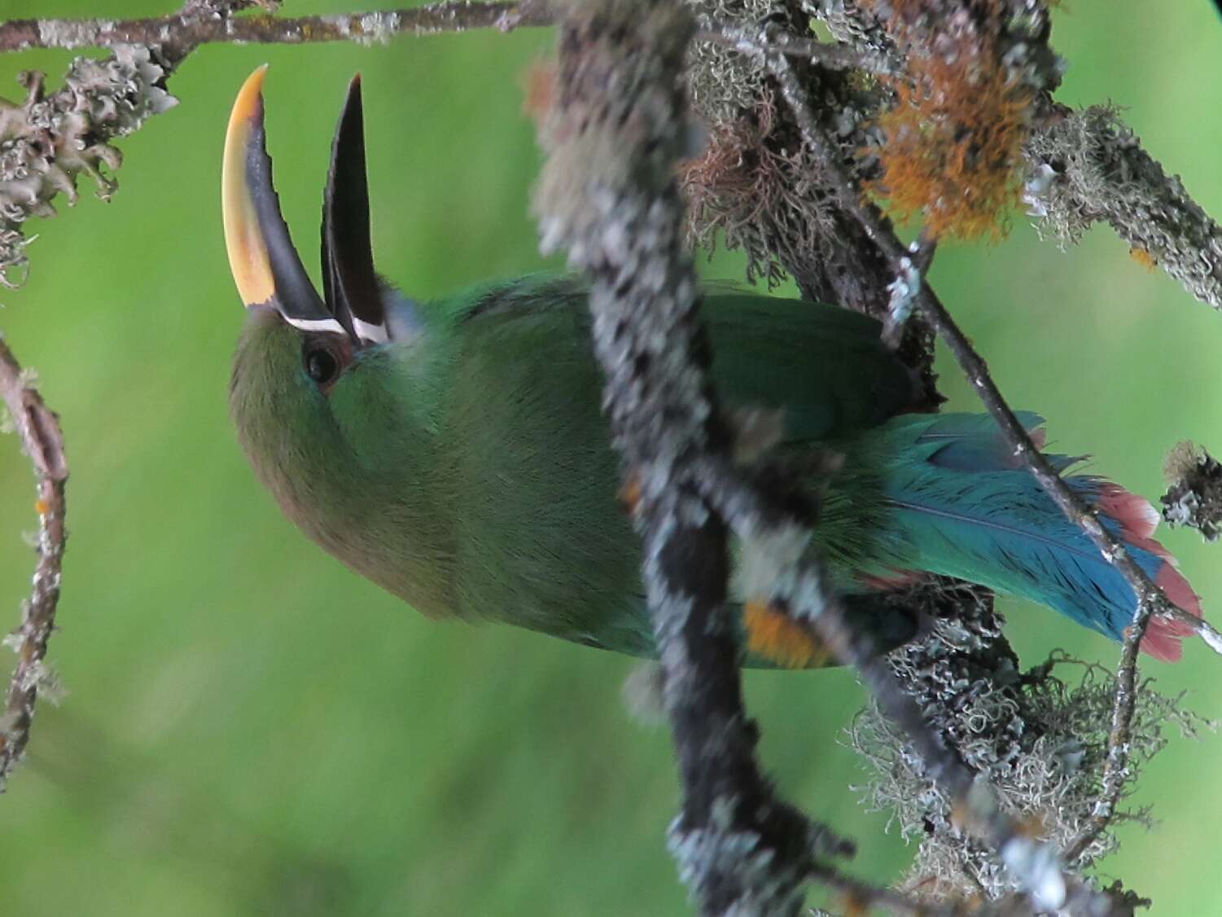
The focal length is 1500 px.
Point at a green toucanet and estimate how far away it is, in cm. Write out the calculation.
Location: (538, 465)
Endpoints: (237, 348), (1190, 590)
Span in the image = sqrt((1190 - 237)**2 + (590 - 348)**2) = 983 px
Physical span ~ 24.0 cm
Depth = focal length * physical span / span in the image = 1500 * 24.0 / 983 = 36.6 cm
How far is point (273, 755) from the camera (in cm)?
37.0
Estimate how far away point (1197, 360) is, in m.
0.433
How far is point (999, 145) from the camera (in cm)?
27.4
